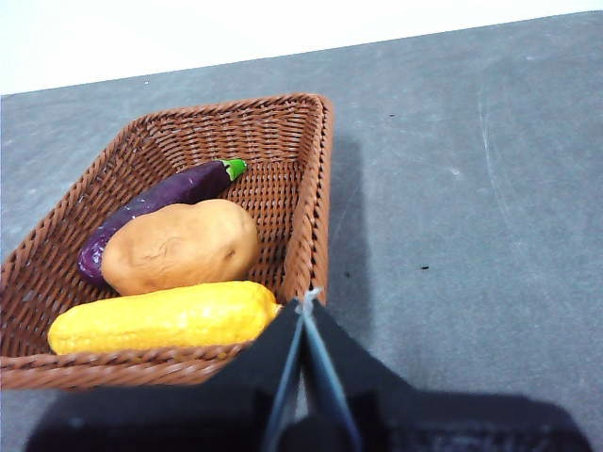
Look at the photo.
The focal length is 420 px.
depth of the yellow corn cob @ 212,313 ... 22 centimeters
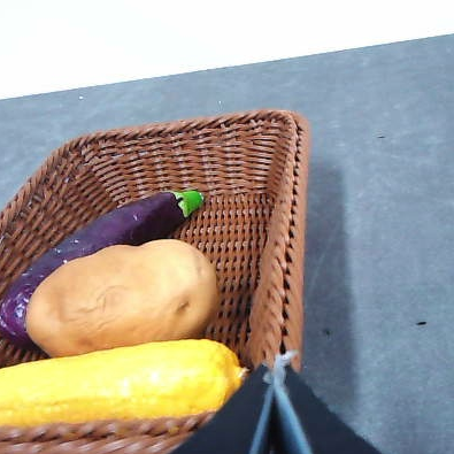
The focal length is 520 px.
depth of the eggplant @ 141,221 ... 33 centimeters
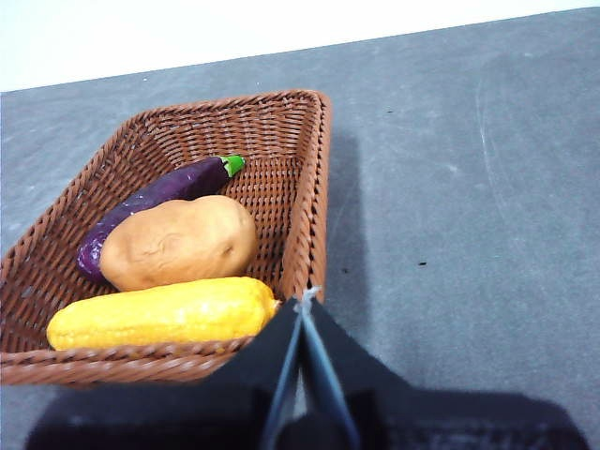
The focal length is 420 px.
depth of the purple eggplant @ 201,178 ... 34 centimeters
